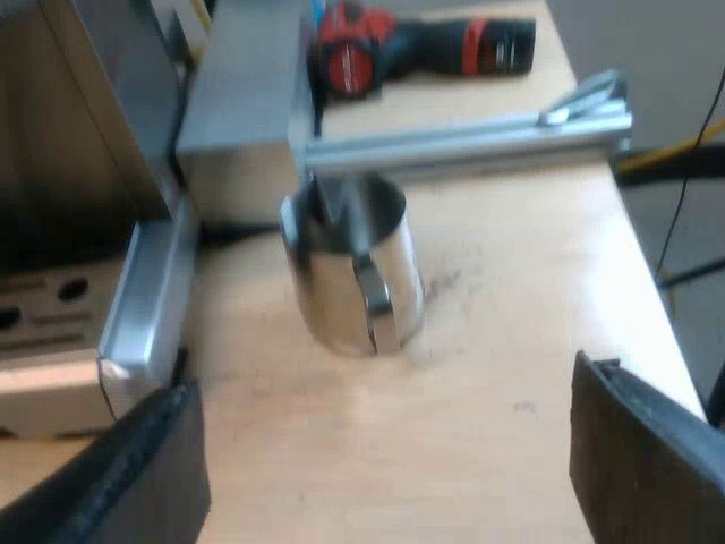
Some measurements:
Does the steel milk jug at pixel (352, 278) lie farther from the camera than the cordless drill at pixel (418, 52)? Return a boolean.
false
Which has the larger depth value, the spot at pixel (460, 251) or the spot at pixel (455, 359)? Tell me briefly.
My answer is the spot at pixel (460, 251).
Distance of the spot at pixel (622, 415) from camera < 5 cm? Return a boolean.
false
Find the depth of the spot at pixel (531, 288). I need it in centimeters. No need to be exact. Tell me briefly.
It's roughly 44 cm from the lens.
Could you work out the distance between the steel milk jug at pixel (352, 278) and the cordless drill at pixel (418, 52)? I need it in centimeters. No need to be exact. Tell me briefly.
Roughly 33 cm in a straight line.
